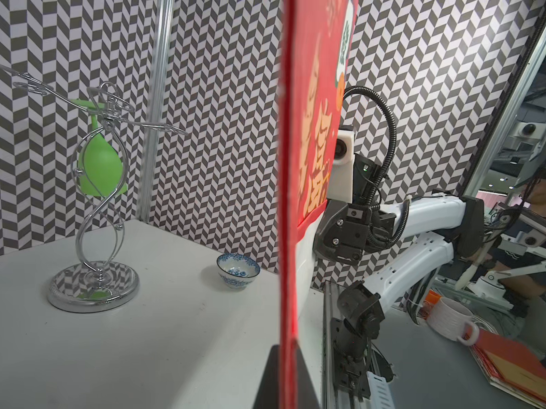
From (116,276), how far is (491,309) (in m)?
1.476

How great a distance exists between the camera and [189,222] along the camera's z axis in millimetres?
860

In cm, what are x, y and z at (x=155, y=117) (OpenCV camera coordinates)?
(-39.8, -27.5, 80.4)

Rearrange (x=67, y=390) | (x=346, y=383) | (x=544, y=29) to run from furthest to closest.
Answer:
(x=544, y=29)
(x=346, y=383)
(x=67, y=390)

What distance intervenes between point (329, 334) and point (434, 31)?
78.7 cm

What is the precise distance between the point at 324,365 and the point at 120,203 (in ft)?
2.498

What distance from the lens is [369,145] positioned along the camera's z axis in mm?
706

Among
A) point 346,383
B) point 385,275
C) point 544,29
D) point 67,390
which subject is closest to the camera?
point 67,390

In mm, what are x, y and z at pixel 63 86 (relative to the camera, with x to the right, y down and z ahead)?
(-473, -249, 541)

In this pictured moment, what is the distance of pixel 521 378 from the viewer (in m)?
0.520

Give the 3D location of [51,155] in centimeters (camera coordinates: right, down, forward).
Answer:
(-51.7, -10.4, 54.6)

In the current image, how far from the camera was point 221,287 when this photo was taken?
22.87 inches

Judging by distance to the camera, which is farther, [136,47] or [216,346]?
[136,47]

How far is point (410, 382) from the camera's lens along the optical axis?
461 mm

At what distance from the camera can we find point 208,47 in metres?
0.749

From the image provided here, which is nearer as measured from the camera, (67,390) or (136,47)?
(67,390)

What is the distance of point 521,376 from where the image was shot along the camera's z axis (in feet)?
1.745

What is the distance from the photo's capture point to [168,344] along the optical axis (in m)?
0.391

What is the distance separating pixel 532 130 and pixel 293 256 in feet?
2.805

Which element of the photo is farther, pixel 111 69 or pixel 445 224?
pixel 111 69

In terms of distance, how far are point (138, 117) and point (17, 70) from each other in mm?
307

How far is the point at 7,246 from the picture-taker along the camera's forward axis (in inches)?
19.81

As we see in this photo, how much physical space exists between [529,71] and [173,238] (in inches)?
41.83
